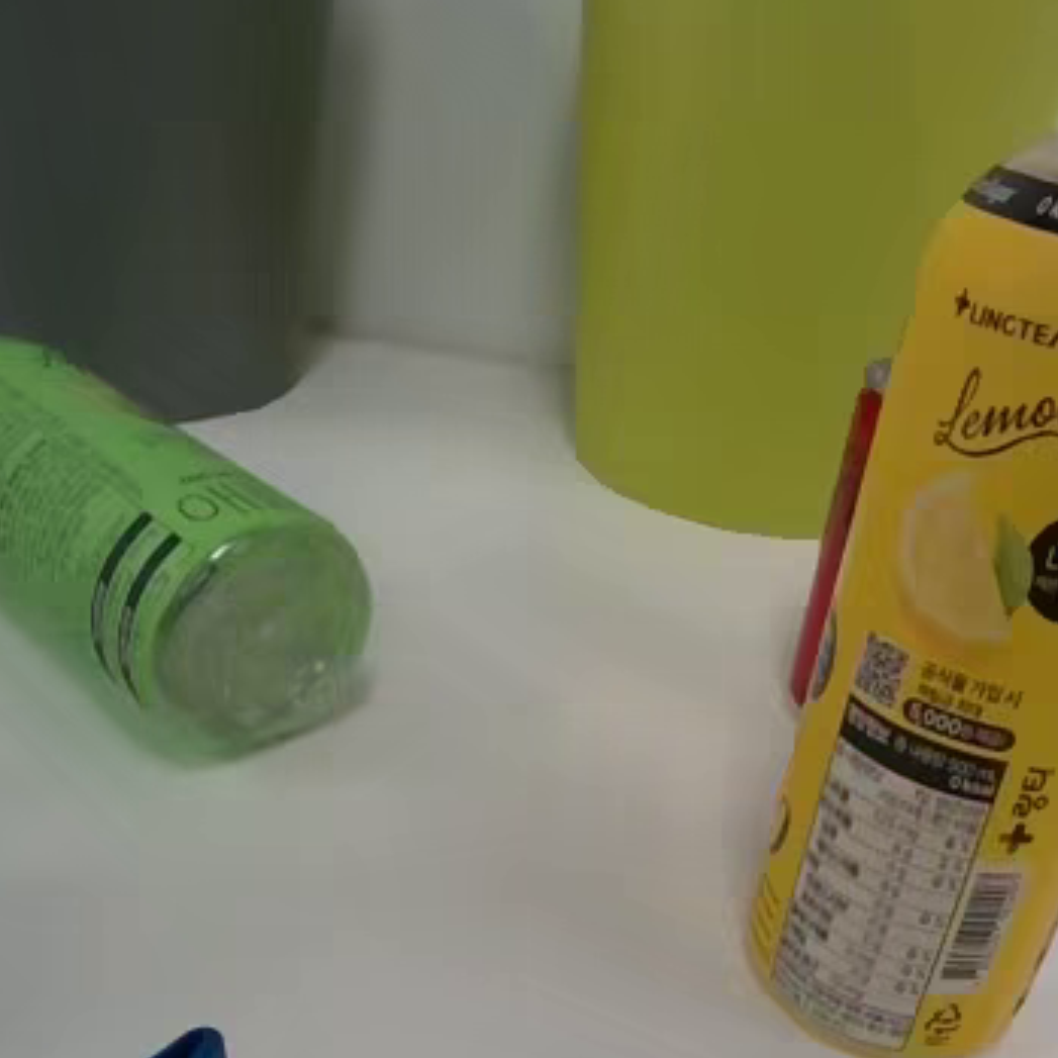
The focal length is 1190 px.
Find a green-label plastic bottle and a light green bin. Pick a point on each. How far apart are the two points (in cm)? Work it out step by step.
Green-label plastic bottle: pixel (150, 541), depth ≈ 27.2 cm
Light green bin: pixel (813, 162), depth ≈ 39.3 cm
Difference across the image ≈ 22.0 cm
Depth difference = 39.3 − 27.2 = 12.1 cm
Distance = √(difference across the image² + depth difference²) = √(22.0² + 12.1²) = 25.1 cm
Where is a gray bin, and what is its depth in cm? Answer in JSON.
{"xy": [131, 68], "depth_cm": 40.0}
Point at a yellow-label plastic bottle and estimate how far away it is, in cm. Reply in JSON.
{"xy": [1032, 553], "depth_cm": 18.5}
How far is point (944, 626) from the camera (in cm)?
19.7
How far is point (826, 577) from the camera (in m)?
0.34
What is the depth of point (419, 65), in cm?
54.0
